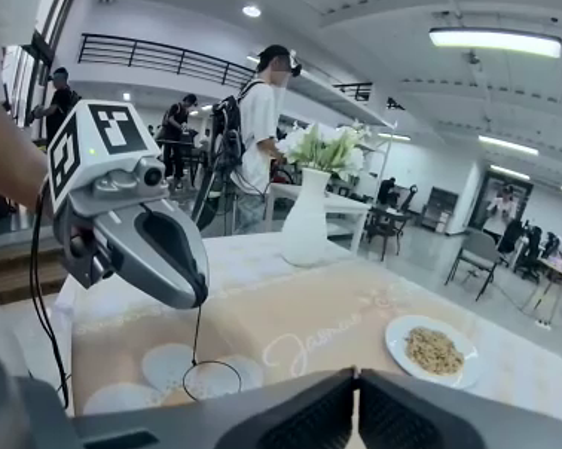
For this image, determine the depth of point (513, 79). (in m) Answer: approximately 1.659 metres
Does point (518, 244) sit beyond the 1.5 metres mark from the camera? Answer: yes
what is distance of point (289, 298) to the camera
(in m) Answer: approximately 0.367 metres
